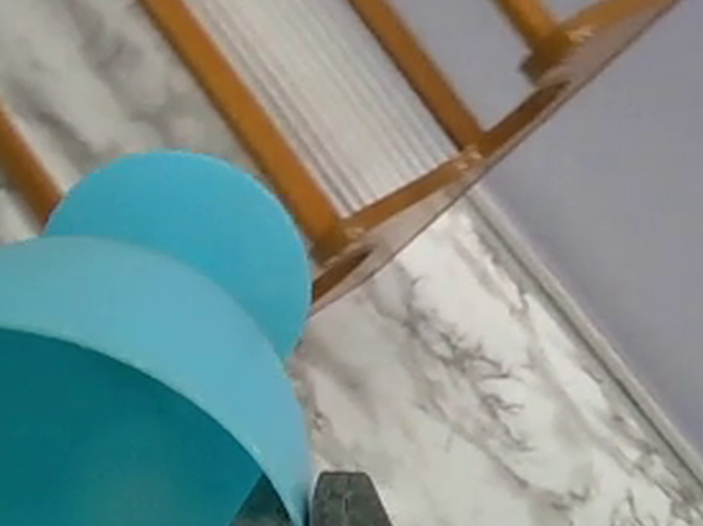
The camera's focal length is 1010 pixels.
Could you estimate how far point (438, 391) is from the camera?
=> Point (438, 391) sits about 0.684 meters away.
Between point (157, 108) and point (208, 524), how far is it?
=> Around 0.531 meters.
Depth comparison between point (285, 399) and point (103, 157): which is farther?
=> Point (103, 157), I'd say.
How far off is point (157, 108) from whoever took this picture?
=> Roughly 0.677 meters from the viewpoint.
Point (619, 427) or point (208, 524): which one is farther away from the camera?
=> Point (619, 427) is the farther one.
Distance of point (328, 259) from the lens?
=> Point (328, 259) sits about 0.489 meters away.
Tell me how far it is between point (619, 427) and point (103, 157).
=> Roughly 0.421 meters in a straight line.
